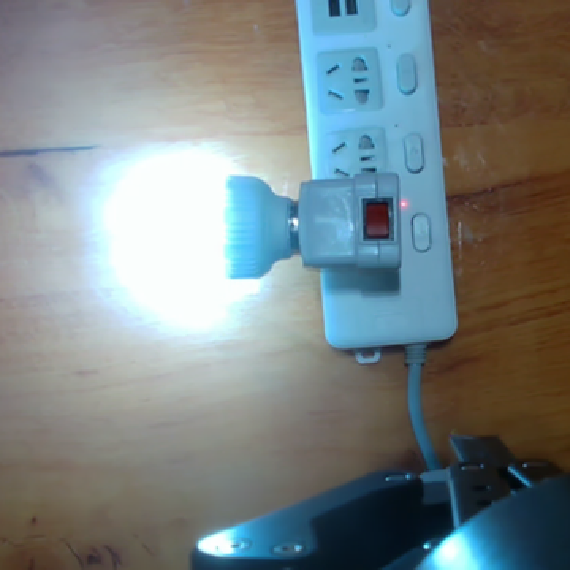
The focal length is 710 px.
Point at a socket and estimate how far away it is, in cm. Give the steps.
Pixel: (349, 65)
Opposite edges: (318, 83), (380, 78)
Size in pixels = sqrt((380 - 318)^2 + (83 - 78)^2) = 62 px
Real size: about 3.3 cm
Depth = focal length * real size / size in pixels = 710 * 3.3 / 62 = 37.8 cm
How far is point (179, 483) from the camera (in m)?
0.403
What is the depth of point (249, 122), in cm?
41.2
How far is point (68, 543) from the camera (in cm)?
40.3
